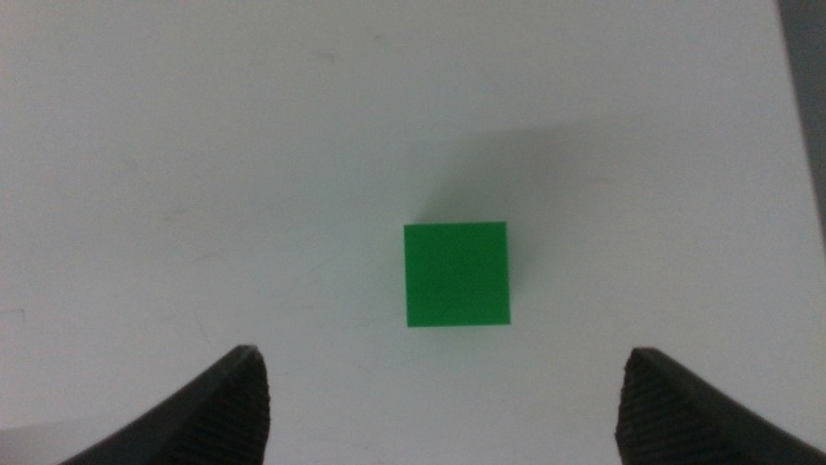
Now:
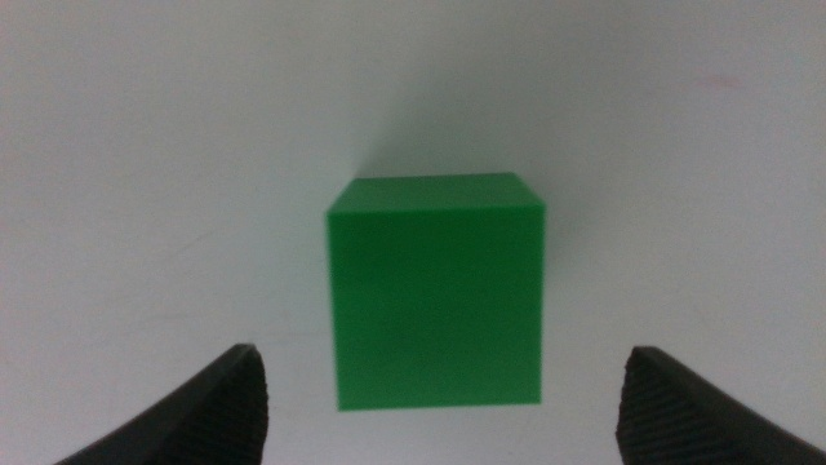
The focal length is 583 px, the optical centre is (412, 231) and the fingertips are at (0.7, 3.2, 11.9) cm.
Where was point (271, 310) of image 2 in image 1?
[361, 304]
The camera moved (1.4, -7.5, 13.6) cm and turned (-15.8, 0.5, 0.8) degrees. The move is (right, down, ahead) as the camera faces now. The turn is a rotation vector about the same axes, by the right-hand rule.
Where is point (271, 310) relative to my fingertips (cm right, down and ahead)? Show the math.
Match in image 1: (361, 304)
Lens distortion: small
Corrected for the turn = (361, 304) rotated by (15.8, -0.5, -0.8) degrees = (356, 143)
Parallax in y = 143 - 310 = -167 px
Pixels from centre = 143 - 231 = -88 px
Depth = (focal length * move down - pixels from centre * move ahead) / parallax = (583 * (-7.5) - (-88) * 13.6) / (-167) = (-4372.5 - (-1196.8)) / (-167) = -3175.7 / (-167) = 19.0 cm
Right of the camera = (x - centre x) * depth / focal length = (271 - 412) * 19.0 / 583 = -4.6 cm
Down from the camera = (y - centre y) * depth / focal length = (310 - 231) * 19.0 / 583 = 2.6 cm
From the fingertips = (right, down, depth) - fingertips = (-4.6, 2.6, 19.0) - (0.7, 3.2, 11.9) = (-5.3, -0.6, 7.1) cm
Would closing now pinch that exact spot? no
